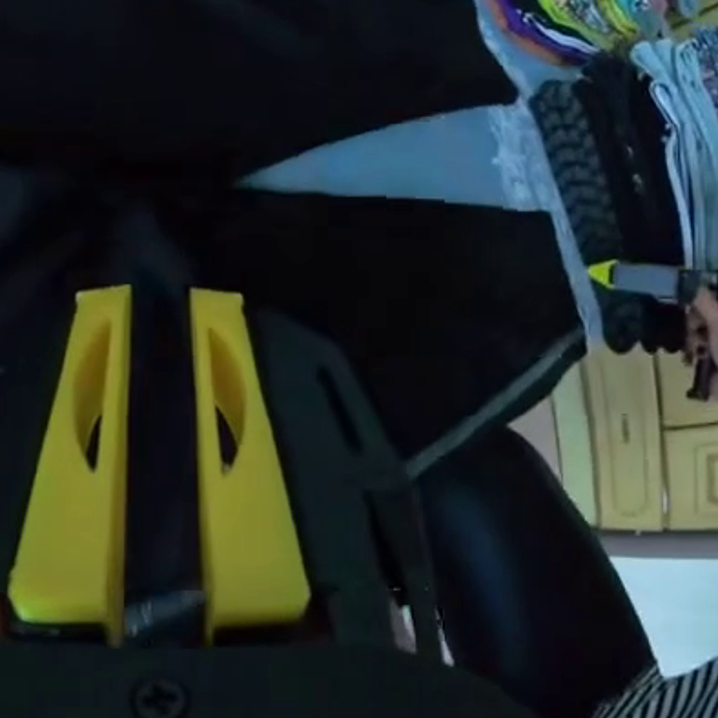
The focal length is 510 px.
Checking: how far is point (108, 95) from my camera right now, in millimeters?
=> 362 millimeters
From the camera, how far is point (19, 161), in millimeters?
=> 300 millimeters
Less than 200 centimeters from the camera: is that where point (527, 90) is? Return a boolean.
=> true
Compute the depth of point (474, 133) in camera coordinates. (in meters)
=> 0.841 meters
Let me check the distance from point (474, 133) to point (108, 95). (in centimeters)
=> 65.0 centimeters
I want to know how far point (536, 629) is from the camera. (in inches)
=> 25.6 inches
